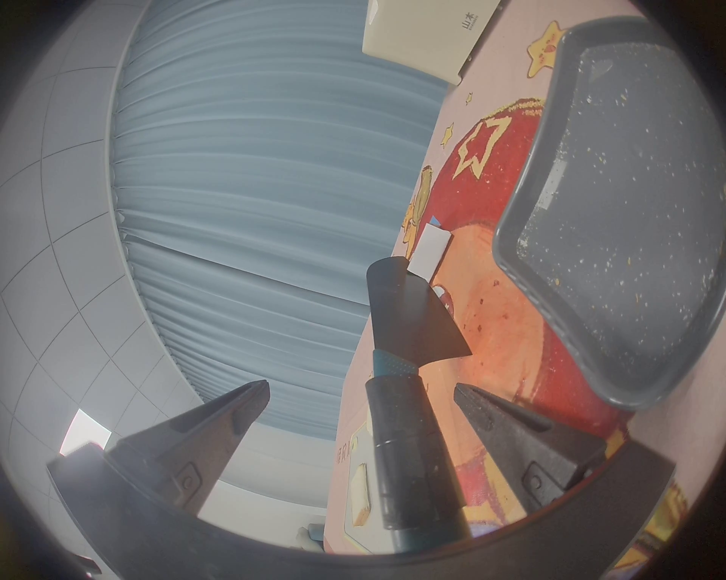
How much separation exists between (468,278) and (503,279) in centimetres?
3.7

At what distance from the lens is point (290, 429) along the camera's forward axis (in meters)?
2.645

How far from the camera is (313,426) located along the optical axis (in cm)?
243.2

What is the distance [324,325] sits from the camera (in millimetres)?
1256

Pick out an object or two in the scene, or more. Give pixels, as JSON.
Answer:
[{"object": "dark grey speckled plate", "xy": [613, 210]}]

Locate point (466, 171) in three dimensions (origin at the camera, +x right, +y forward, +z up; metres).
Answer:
(0.105, 0.165, 0.120)

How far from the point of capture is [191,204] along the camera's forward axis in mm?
853

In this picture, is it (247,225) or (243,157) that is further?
(247,225)

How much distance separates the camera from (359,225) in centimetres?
90.1

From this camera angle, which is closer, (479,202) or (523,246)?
(523,246)

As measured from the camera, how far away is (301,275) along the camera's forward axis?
1054 mm

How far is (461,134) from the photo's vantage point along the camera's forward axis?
18.5 cm

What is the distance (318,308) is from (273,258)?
1.305 feet

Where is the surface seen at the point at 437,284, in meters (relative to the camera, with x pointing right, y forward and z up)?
(0.074, 0.188, 0.005)

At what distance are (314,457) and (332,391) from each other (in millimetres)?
2049

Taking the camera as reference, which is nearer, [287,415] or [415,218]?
[415,218]

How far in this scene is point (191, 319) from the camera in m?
1.399

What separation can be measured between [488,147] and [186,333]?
2.394m
